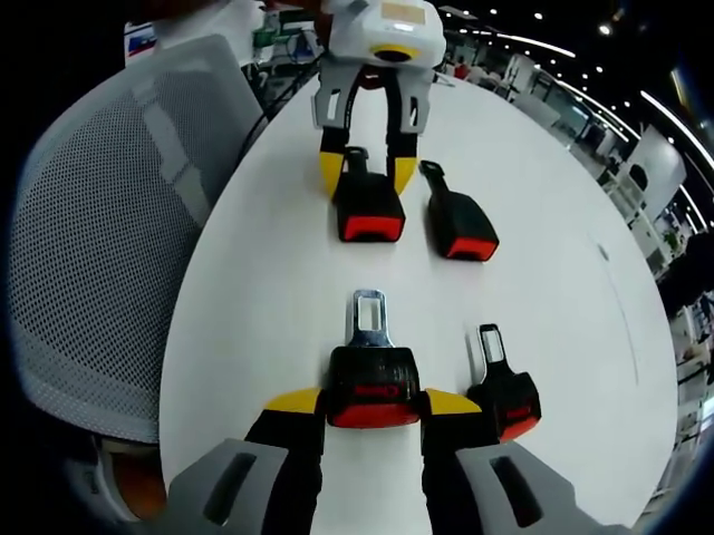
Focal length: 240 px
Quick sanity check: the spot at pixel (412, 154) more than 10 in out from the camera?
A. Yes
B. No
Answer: B. No
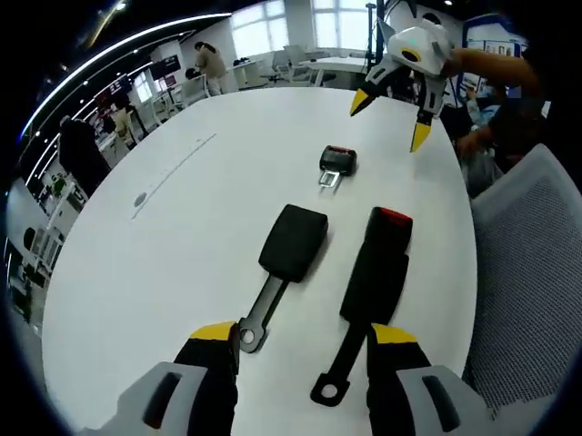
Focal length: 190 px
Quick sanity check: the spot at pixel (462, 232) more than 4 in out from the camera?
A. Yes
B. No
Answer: A. Yes
